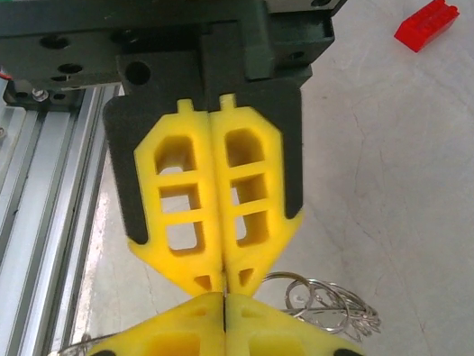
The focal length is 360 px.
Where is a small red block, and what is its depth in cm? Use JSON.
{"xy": [435, 17], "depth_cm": 37.5}
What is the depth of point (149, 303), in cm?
25.9
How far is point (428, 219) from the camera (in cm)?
29.5
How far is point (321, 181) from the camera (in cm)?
30.7
